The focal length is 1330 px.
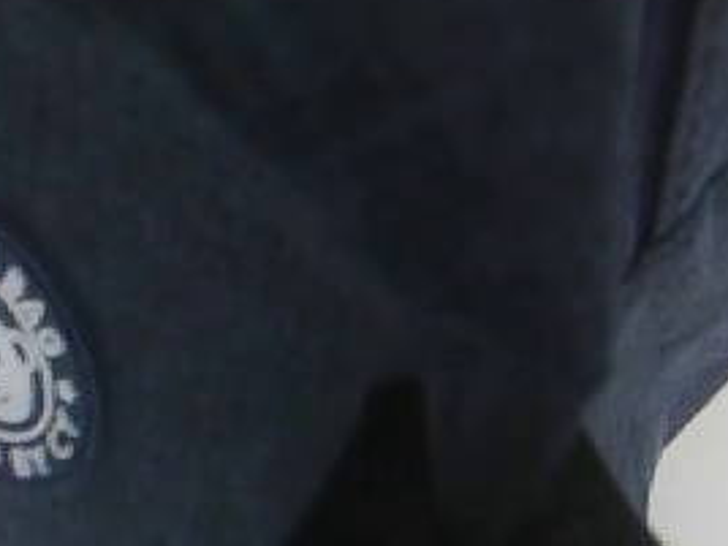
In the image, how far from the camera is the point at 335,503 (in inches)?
3.82

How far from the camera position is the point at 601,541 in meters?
0.091

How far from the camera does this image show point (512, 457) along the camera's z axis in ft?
0.338

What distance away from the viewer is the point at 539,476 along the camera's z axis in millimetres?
100
